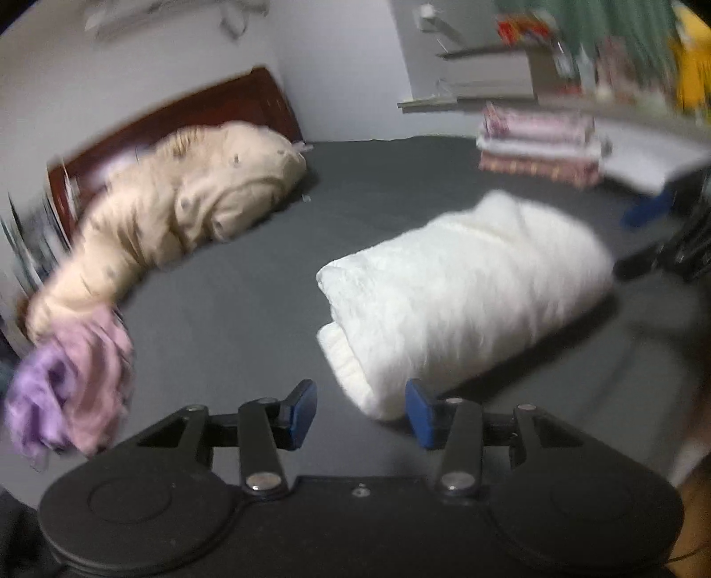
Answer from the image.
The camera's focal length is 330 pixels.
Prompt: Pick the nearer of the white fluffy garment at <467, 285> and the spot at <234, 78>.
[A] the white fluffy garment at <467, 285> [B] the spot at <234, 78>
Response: A

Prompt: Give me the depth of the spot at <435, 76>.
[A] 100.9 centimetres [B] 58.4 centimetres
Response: A

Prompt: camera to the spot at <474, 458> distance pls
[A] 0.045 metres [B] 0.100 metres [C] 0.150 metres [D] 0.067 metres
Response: D

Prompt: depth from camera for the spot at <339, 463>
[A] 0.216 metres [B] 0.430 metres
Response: A

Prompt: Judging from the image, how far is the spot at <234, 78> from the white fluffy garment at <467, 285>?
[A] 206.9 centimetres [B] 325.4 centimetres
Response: A

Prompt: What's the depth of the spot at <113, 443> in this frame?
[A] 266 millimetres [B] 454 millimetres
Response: A

